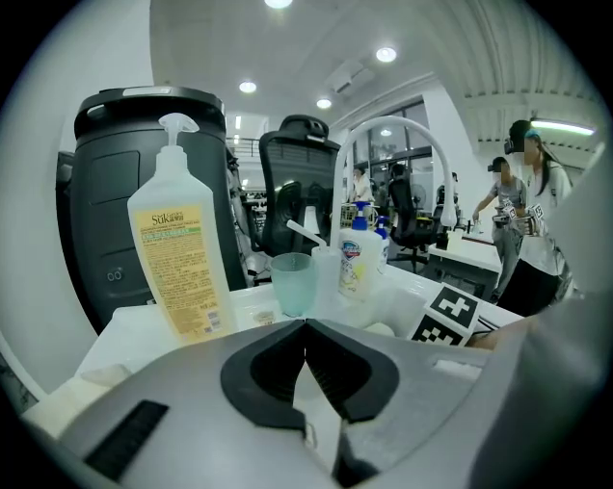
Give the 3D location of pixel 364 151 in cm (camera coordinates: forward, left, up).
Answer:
(502.3, -232.3, 371.7)

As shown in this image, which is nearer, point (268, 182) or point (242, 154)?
point (268, 182)

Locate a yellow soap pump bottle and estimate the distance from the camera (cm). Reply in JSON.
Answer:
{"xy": [176, 259], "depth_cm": 12.5}

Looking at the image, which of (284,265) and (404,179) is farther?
(404,179)

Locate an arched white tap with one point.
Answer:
(444,165)

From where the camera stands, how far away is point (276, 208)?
0.751 meters

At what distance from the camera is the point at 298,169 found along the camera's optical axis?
71.0cm

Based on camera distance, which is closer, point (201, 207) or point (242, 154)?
point (201, 207)

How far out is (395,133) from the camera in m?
3.768

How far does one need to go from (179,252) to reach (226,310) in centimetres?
9.9

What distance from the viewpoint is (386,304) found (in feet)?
1.071

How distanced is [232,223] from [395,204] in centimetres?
161.6

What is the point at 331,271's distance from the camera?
0.841 ft

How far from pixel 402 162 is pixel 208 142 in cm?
543.5

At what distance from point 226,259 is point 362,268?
16.29 inches

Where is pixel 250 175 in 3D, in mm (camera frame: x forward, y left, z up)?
(4489, 1904, 2343)

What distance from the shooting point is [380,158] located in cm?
450.8

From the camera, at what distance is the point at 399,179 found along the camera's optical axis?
1243 mm

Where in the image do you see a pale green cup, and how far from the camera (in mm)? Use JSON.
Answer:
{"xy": [291, 284], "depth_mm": 232}

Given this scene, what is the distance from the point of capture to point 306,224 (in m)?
0.783
